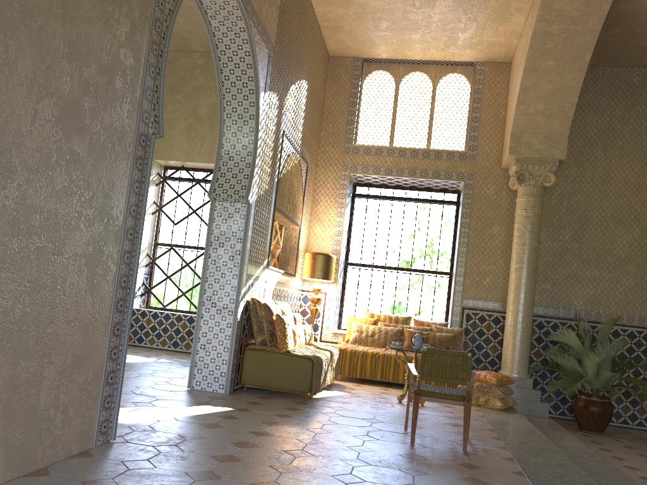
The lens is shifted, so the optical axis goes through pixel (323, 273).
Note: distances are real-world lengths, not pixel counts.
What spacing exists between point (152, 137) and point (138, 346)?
9948 millimetres

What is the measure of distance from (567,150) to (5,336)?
12697 millimetres

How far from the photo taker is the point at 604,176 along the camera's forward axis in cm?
1304

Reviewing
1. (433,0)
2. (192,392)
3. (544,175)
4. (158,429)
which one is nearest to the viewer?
(158,429)

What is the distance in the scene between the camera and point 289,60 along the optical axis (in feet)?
34.9

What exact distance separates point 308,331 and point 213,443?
17.6ft

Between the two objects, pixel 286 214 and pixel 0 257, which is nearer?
pixel 0 257

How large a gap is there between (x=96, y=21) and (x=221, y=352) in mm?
5526

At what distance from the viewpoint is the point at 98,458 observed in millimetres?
4968

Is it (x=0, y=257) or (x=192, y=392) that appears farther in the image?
(x=192, y=392)

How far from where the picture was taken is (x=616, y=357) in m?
12.7

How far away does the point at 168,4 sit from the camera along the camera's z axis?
5.83m

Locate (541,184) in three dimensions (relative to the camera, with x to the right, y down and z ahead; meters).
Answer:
(4.85, -1.99, 12.43)

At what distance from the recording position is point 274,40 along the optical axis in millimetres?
9596

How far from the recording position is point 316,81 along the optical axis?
43.0ft

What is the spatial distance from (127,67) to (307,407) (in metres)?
5.52

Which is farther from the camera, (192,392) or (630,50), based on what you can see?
(630,50)

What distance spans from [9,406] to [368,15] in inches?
430

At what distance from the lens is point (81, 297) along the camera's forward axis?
15.9 ft

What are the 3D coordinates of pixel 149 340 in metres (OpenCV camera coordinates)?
(-4.53, 1.74, 14.56)

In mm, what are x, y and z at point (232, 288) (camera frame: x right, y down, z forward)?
(-1483, 236, 9088)

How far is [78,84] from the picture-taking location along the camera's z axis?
451cm

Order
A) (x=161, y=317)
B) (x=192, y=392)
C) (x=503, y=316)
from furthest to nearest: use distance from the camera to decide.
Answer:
(x=161, y=317), (x=503, y=316), (x=192, y=392)
